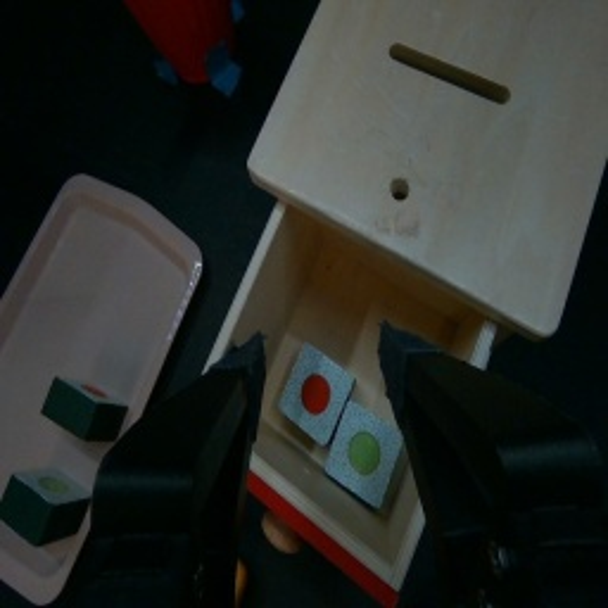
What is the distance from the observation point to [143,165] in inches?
12.77

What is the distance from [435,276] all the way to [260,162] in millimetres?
94

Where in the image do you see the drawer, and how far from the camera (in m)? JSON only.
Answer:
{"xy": [347, 295], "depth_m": 0.264}

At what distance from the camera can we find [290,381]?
238 millimetres

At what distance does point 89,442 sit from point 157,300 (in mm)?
92

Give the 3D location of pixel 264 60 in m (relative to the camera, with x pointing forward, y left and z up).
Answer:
(0.331, 0.037, 0.162)

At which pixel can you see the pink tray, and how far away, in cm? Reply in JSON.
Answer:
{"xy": [108, 264], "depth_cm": 30.3}

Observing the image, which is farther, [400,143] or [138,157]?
[138,157]

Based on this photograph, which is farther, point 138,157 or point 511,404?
point 138,157

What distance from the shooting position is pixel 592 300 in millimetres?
240

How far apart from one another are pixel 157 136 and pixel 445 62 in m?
0.249

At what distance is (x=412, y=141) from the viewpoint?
0.580 ft

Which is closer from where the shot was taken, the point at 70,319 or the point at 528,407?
the point at 528,407

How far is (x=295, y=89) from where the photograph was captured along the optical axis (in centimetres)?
19.3

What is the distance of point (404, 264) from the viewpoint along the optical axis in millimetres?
169

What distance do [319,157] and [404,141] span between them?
0.041m

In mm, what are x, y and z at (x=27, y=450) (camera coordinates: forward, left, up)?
(277, 209, -83)

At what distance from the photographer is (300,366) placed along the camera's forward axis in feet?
0.783

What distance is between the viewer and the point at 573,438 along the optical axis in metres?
0.074
